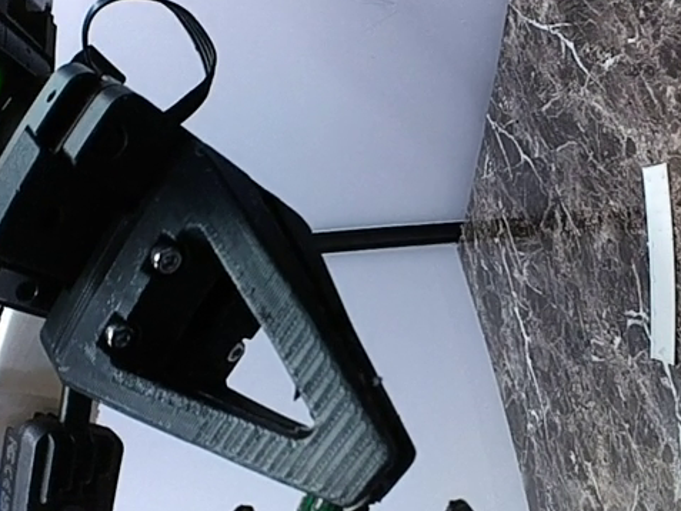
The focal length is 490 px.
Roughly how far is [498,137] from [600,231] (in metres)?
0.26

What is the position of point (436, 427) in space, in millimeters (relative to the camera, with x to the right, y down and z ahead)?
(145, 260, 702)

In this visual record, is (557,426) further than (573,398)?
Yes

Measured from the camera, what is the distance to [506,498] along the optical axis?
615 millimetres

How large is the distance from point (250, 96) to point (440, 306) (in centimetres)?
47.6

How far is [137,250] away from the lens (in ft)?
0.33

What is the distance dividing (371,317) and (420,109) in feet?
1.18

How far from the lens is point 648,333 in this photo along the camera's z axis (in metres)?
0.34

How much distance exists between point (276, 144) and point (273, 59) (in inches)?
6.20

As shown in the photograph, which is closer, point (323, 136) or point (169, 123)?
point (169, 123)

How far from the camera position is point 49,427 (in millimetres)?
116

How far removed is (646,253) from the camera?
13.33 inches

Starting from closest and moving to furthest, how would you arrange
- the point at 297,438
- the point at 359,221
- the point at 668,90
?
the point at 297,438 → the point at 668,90 → the point at 359,221

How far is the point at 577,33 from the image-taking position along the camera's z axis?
0.39 metres

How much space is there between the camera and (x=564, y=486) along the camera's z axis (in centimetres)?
48.2

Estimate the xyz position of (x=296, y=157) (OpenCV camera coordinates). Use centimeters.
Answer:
(-7.3, -16.2, 79.8)

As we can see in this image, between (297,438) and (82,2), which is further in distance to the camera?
(82,2)

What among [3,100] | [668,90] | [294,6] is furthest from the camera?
[294,6]

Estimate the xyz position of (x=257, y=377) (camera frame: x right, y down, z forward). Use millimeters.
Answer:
(-134, 197, 769)

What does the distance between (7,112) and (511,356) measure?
25.33 inches

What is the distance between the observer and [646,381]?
34.1 cm

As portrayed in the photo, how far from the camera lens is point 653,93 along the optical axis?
303 millimetres

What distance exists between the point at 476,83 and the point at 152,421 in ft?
2.37
